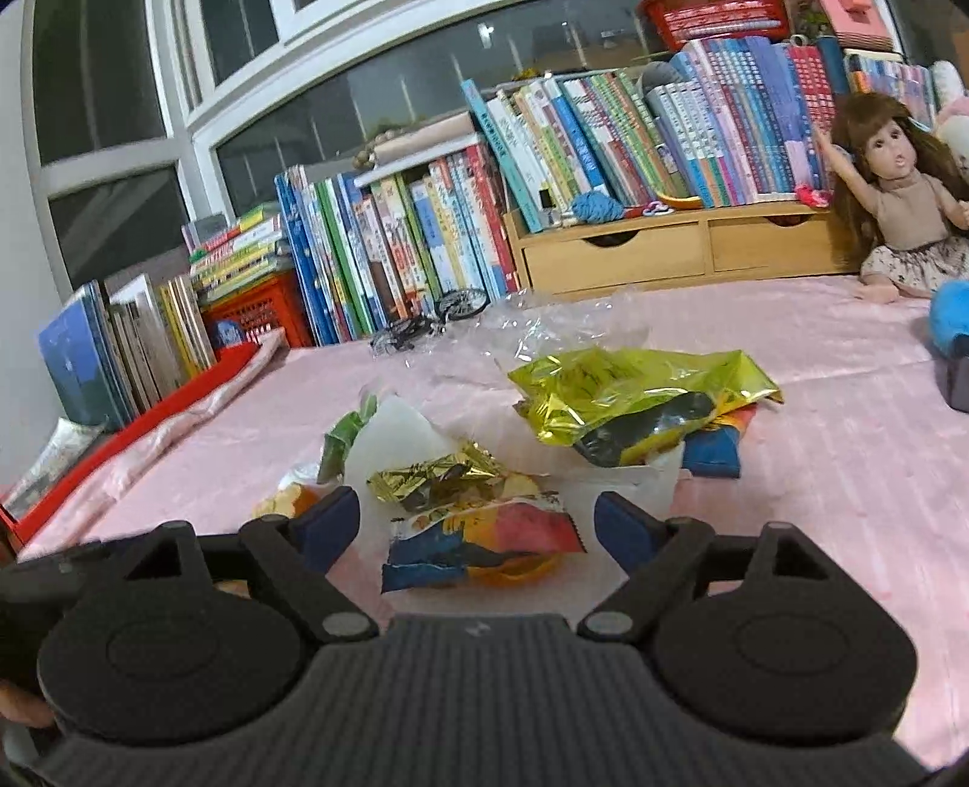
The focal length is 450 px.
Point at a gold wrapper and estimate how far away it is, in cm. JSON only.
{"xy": [469, 474], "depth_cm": 22.3}
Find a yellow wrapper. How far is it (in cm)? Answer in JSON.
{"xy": [576, 391], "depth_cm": 22.7}
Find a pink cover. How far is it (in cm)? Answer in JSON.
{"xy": [863, 460], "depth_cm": 17.8}
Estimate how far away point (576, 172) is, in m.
0.561
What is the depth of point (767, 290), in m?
0.420
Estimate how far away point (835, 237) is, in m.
0.403
